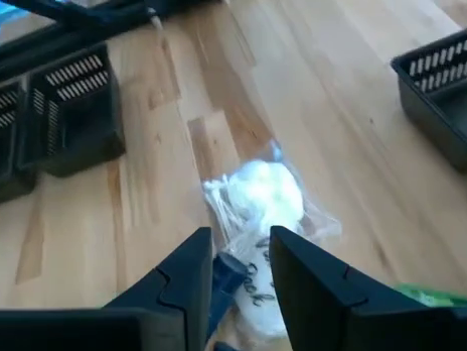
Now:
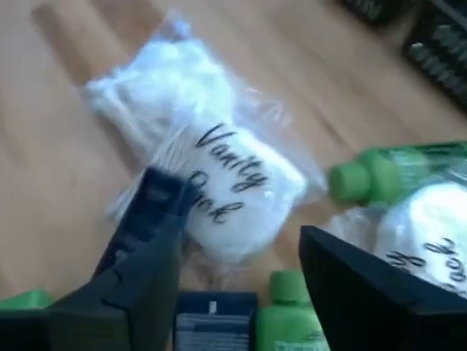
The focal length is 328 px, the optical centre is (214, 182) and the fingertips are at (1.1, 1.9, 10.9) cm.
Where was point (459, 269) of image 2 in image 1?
out of view
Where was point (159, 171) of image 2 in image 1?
[221, 258]
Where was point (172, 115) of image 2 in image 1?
[249, 218]
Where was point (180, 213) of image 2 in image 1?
[229, 290]
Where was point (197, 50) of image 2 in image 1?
[281, 173]
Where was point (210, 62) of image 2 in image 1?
[289, 183]
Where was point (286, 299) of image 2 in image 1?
out of view
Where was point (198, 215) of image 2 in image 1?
[244, 294]
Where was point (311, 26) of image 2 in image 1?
[394, 162]
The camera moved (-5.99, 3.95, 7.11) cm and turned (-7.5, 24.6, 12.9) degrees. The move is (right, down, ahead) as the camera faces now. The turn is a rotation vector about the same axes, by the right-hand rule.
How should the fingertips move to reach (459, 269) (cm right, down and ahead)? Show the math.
Match in image 1: out of view, so can't triangulate
Depth by eye ≈ 16.5 cm
Right of the camera ≈ 12.5 cm
Down from the camera ≈ 4.5 cm
Offset = (right, down, depth) − fingertips = (12.5, 4.5, 16.5) − (1.1, 1.9, 10.9) = (11.4, 2.6, 5.6) cm
Is that point where the fingertips would close? no
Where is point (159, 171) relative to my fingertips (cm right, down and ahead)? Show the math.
Match in image 1: (221, 258)
Lens distortion: small
With the camera's turn undone = (221, 258) rotated by (7.5, -24.6, -12.9) degrees = (88, 231)
Shift in x = 88 − 159 = -71 px
Pixels from centre = 88 − 214 = -126 px
Depth = (focal length × move right − pixels from centre × move ahead) ÷ shift = (328 × (-5.99) − (-126) × 7.11) ÷ (-71) = (-1964.72 − (-895.86)) ÷ (-71) = -1068.86 ÷ (-71) = 15.1 cm
Right of the camera = (x − centre x) × depth ÷ focal length = (159 − 214) × 15.1 ÷ 328 = -2.5 cm
Down from the camera = (y − centre y) × depth ÷ focal length = (171 − 182) × 15.1 ÷ 328 = -0.5 cm
Offset = (right, down, depth) − fingertips = (-2.5, -0.5, 15.1) − (1.1, 1.9, 10.9) = (-3.6, -2.4, 4.2) cm
Is that point where the fingertips would close? no
